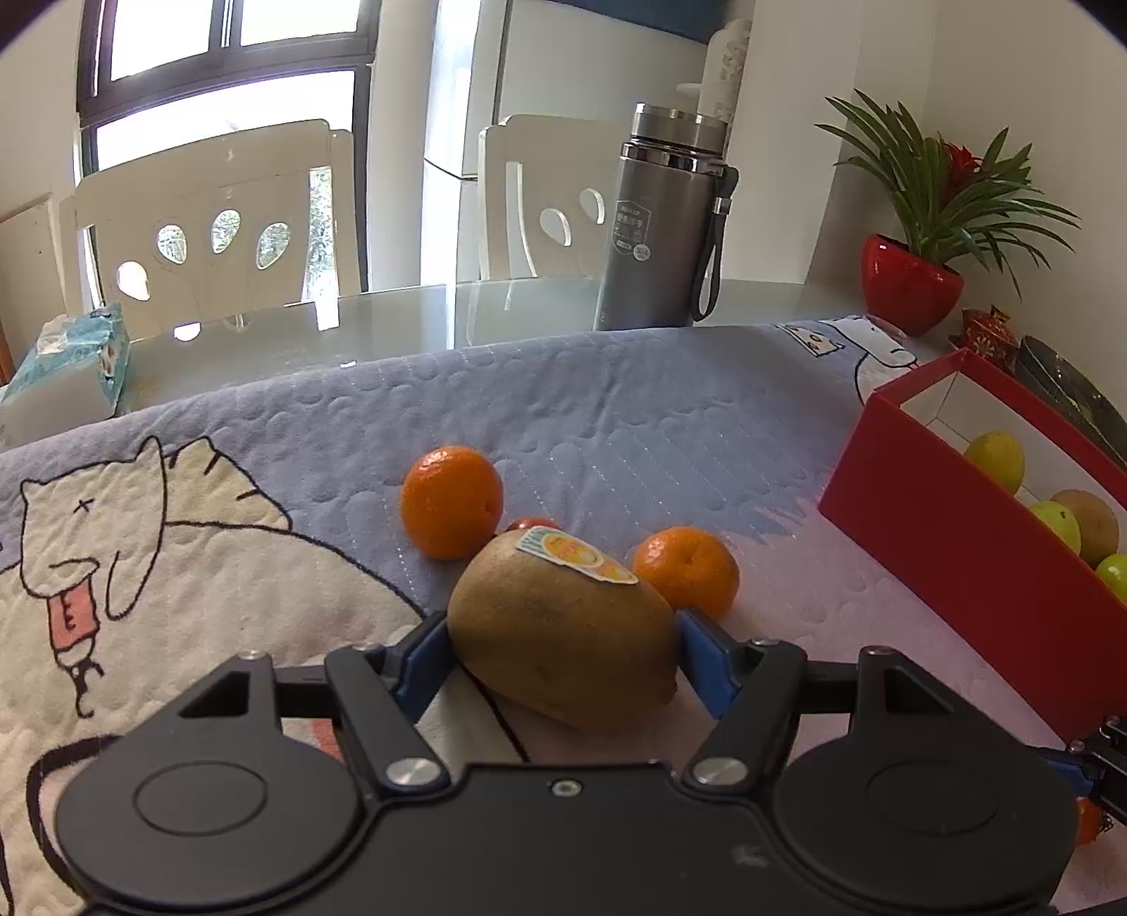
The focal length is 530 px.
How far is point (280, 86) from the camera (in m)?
1.083
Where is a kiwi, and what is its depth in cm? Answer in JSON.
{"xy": [573, 647], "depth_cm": 11.8}
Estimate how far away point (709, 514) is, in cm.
22.1
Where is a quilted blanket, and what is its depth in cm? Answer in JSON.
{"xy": [182, 535], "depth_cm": 16.8}
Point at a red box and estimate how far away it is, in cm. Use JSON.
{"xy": [929, 516], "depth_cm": 18.3}
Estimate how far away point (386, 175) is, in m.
1.418
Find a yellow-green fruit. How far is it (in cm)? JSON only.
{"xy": [995, 453], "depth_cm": 24.0}
